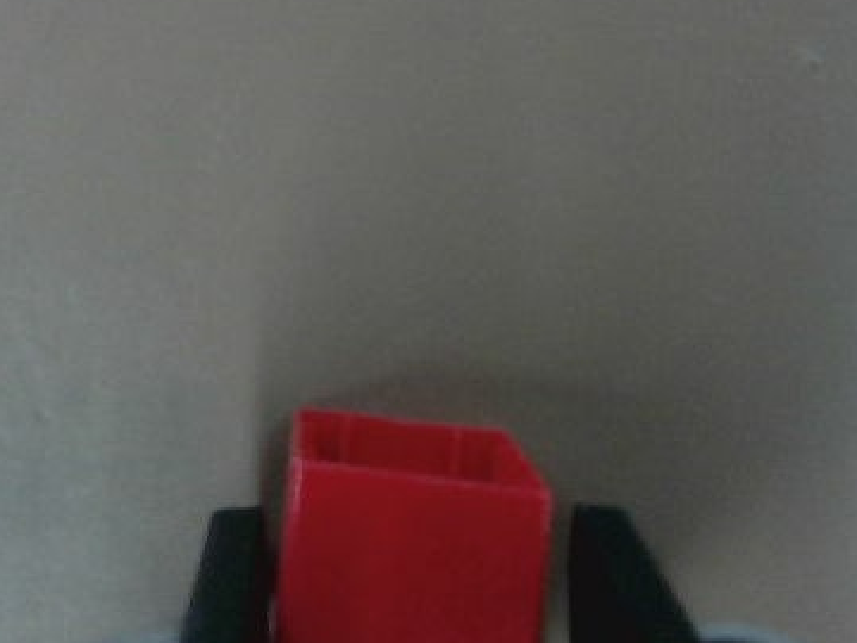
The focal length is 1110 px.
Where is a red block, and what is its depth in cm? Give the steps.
Position in the image: (413, 567)
Edge pixels: (280, 575), (541, 601)
Apparent span = √((541 - 280)² + (601 - 575)²) = 262 px
Actual span ≈ 3.0 cm
Depth = focal length × actual span / apparent span = 1110 × 3.0 / 262 = 12.7 cm
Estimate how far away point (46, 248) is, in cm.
16.0
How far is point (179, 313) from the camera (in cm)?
16.0
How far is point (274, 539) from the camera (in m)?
0.158
